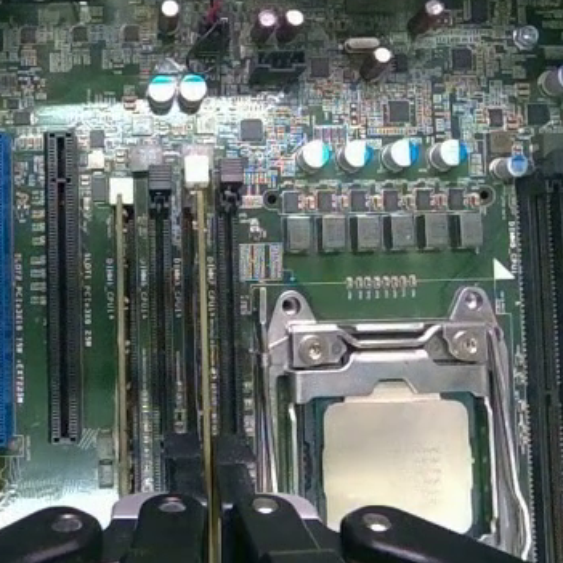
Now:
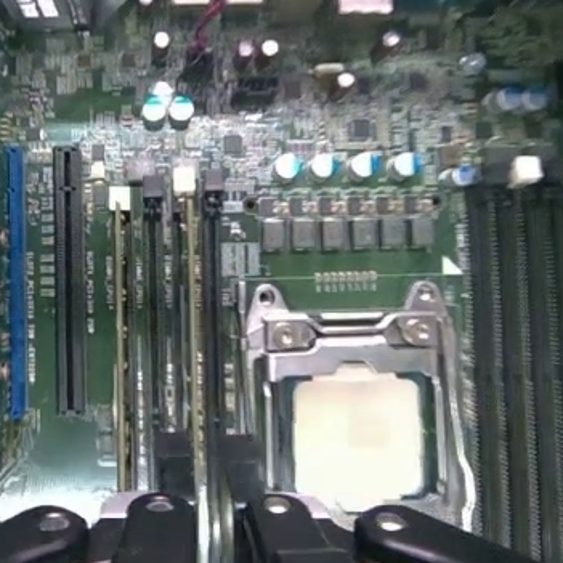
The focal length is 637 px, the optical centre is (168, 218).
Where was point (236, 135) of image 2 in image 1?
[255, 119]
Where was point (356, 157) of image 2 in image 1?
[394, 145]
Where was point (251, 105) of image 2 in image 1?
[272, 84]
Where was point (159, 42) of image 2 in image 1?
[167, 11]
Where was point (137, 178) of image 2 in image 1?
[141, 168]
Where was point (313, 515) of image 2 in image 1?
on the gripper
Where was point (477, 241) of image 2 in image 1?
[531, 241]
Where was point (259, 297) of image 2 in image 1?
[281, 305]
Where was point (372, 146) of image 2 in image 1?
[411, 132]
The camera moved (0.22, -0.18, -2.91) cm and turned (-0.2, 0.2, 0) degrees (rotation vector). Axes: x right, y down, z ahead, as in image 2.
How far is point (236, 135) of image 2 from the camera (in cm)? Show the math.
Same point in image 1: (255, 119)
Lens distortion: small
Corrected for the turn = (255, 119) rotated by (0.2, -0.2, 0) degrees = (253, 117)
Disparity in y = 117 - 135 = -18 px
Pixels from centre = 117 - 218 = -101 px
Depth = (focal length * move down - pixels from centre * move ahead) / disparity = (637 * (-0.18) - (-101) * (-2.91)) / (-18) = (-114.66 - 293.91) / (-18) = -408.57 / (-18) = 22.7 cm
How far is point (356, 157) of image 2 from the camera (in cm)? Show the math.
Same point in image 1: (394, 145)
Lens distortion: small
Corrected for the turn = (394, 145) rotated by (0.2, -0.2, 0) degrees = (392, 143)
Disparity in x = 392 - 356 = 36 px
Pixels from centre = 392 - 168 = 224 px
Depth = (focal length * move right - pixels from centre * move ahead) / disparity = (637 * 0.22 - 224 * (-2.91)) / 36 = (140.14 - (-651.84)) / 36 = 791.98 / 36 = 22.0 cm
